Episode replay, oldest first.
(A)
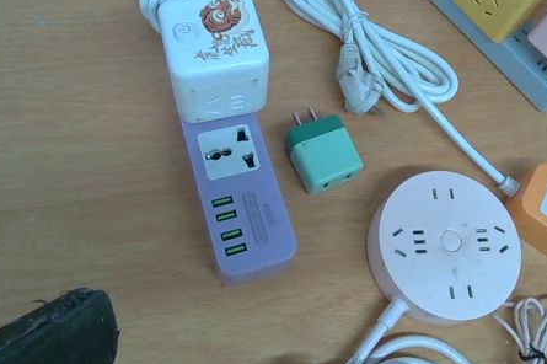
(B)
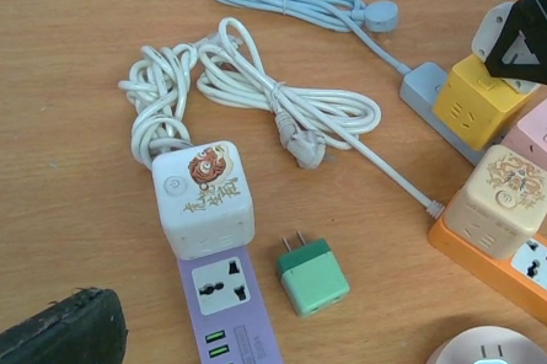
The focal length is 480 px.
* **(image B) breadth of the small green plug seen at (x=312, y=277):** 43 mm
